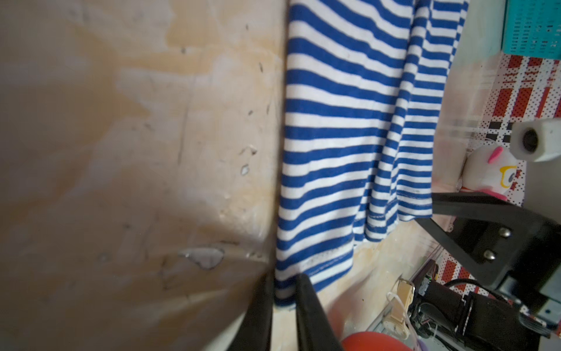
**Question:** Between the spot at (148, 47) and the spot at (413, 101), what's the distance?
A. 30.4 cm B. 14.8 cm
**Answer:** B.

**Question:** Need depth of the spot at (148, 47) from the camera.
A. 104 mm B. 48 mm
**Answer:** B.

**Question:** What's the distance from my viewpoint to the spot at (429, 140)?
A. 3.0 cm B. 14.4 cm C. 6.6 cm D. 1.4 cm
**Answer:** B.

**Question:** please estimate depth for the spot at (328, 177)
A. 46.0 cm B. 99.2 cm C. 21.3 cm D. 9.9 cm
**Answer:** D.

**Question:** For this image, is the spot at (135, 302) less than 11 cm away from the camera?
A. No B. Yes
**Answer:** B.

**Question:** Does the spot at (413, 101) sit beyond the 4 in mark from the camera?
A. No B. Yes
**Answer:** B.

